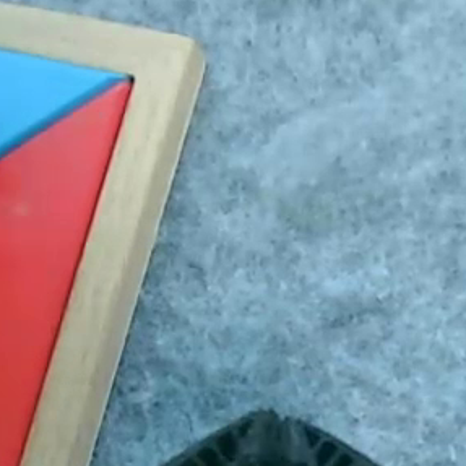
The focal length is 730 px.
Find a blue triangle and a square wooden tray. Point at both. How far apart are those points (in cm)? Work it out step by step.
Blue triangle: pixel (8, 94), depth ~ 14.4 cm
Square wooden tray: pixel (164, 62), depth ~ 14.1 cm
Offset across the image ~ 3.2 cm
Depth offset = 14.4 - 14.1 = 0.3 cm
Straight-line distance = sqrt(offset across the image**2 + depth offset**2) = sqrt(3.2**2 + 0.3**2) = 3.2 cm
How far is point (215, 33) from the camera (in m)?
0.150
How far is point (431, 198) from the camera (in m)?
0.139
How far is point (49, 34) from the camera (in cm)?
14.7
